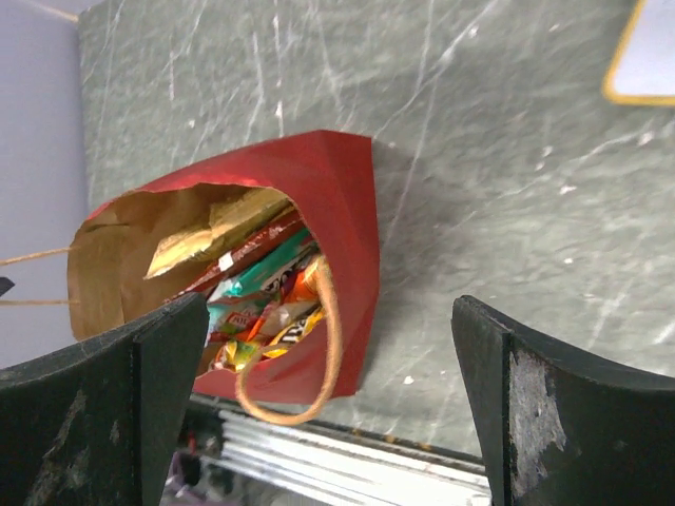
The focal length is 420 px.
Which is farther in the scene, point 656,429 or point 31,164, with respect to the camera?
point 31,164

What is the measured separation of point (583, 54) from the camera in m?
0.376

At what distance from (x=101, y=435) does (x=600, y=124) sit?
431 mm

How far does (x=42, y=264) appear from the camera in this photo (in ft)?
2.562

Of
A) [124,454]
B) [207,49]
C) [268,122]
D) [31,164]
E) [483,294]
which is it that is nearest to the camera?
[124,454]

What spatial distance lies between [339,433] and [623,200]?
1.386 feet

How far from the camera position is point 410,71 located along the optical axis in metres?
0.462

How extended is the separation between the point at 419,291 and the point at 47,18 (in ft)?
2.925

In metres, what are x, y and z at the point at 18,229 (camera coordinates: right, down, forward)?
(-0.598, -0.038, 0.749)

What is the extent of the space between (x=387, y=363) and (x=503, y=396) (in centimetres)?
40.4

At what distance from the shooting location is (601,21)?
0.368m

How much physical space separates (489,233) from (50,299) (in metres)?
0.812

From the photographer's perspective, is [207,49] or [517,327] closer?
[517,327]

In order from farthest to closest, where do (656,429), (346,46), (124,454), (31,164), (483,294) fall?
(31,164), (346,46), (483,294), (124,454), (656,429)

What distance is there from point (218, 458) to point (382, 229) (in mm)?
457

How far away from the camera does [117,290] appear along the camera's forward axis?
441 mm

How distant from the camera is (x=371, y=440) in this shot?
51.8 centimetres

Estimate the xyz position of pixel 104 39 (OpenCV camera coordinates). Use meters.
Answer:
(-0.449, -0.393, 0.765)

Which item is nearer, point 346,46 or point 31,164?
point 346,46

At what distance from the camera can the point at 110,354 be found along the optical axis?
8.8 cm

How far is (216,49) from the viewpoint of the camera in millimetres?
616

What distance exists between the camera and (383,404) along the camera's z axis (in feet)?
1.646

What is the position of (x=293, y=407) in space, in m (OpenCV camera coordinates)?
(-0.072, 0.218, 0.574)
